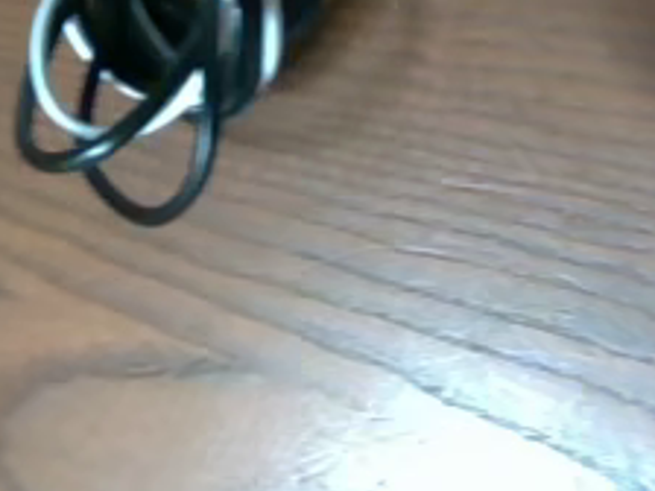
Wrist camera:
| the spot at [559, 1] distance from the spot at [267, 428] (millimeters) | 122 |
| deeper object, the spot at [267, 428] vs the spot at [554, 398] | spot at [267, 428] |
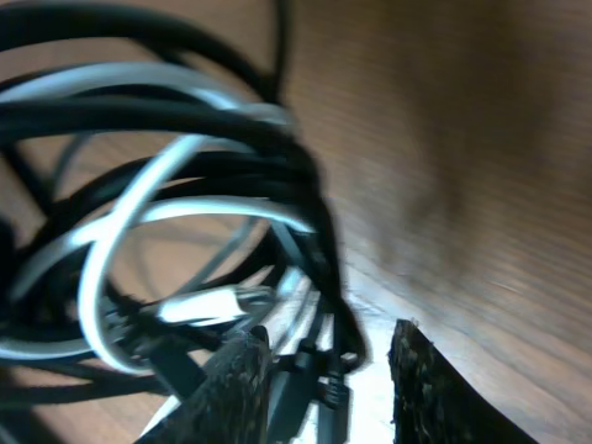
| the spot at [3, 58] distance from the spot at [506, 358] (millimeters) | 449 |
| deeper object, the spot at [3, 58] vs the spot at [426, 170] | spot at [3, 58] |
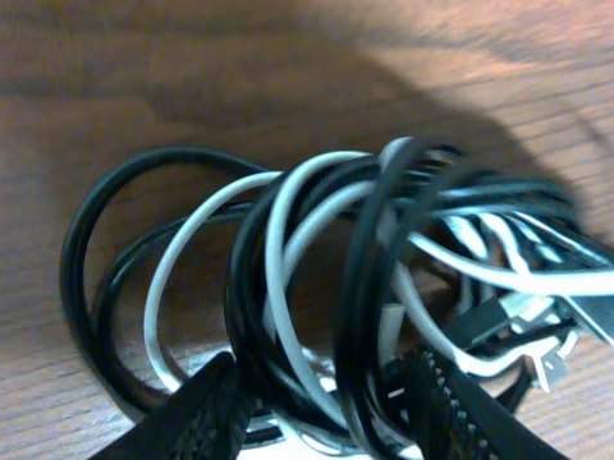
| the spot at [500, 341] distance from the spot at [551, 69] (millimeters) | 83 |
